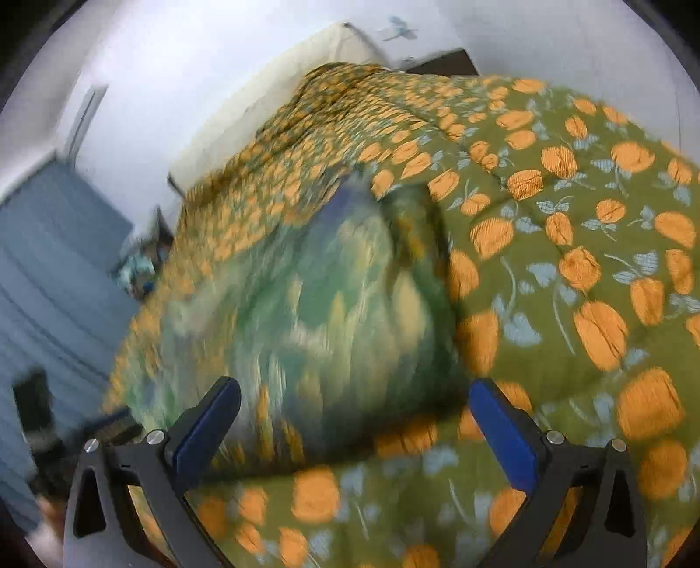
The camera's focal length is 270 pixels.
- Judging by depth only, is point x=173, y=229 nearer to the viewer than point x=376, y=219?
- no
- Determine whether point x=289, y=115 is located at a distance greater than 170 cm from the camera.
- no
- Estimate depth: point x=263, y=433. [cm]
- 14.5 cm
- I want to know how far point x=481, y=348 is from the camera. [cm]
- 13.8 cm
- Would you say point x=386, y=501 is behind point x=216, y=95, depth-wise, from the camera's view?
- no
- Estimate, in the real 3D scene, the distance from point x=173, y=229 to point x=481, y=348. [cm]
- 258.2 cm
